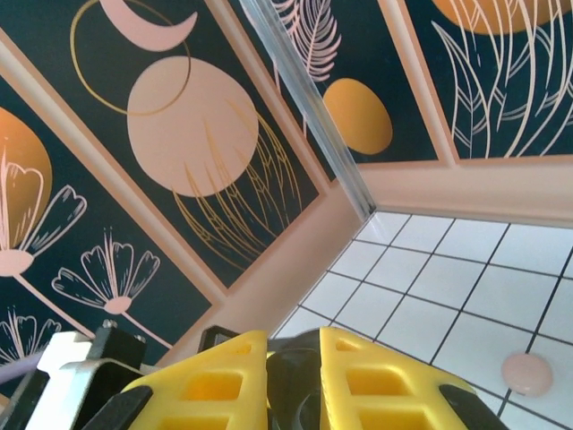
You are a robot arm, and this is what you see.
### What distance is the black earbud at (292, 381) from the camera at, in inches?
Its depth is about 3.6 inches.

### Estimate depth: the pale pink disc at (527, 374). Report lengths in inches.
Around 16.3 inches.

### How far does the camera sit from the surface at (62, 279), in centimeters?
Somewhere near 55.3 centimeters.

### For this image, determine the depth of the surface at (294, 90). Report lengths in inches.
Its depth is about 30.0 inches.

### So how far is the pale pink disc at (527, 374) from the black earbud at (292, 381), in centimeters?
They're about 45.2 centimeters apart.

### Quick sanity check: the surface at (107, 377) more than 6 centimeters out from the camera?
yep

